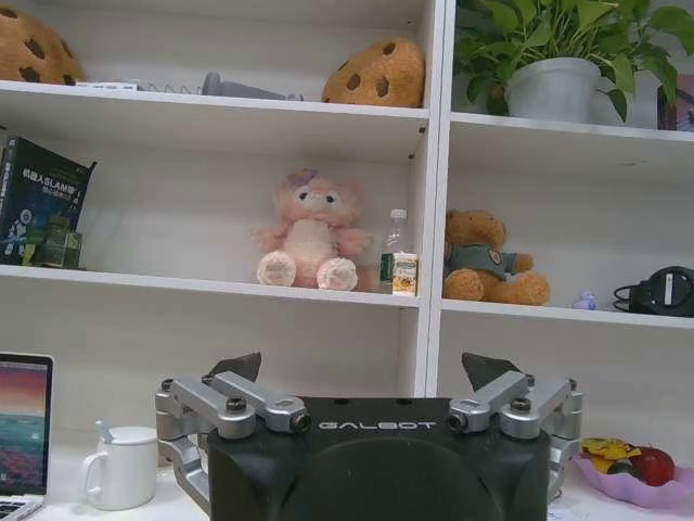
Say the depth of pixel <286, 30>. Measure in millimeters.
1045 mm.
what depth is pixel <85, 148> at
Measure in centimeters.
101.7 cm.
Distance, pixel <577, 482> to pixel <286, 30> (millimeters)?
1207 mm.
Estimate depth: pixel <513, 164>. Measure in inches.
37.6 in.
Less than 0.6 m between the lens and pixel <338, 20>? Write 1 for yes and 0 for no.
0
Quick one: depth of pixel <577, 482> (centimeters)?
85.5 cm.
